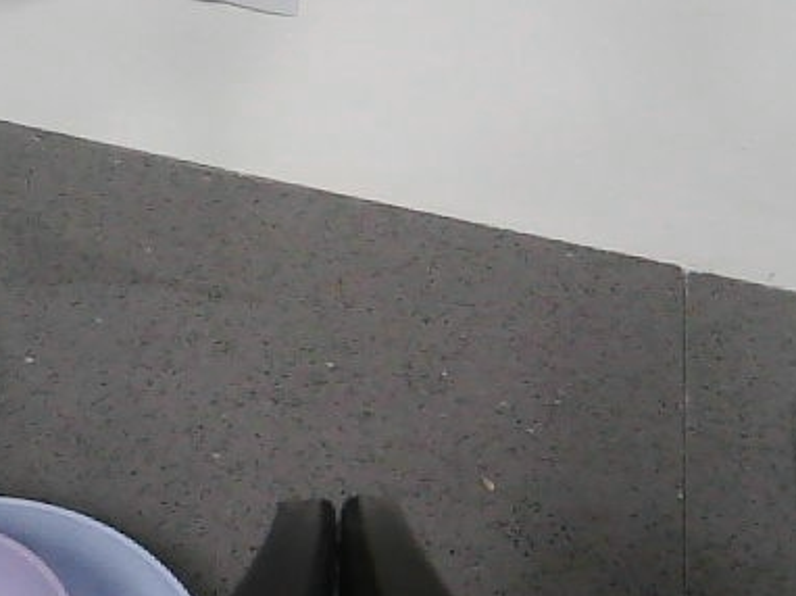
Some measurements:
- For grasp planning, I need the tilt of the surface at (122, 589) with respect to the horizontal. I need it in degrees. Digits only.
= 16
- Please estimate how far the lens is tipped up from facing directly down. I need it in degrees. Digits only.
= 47
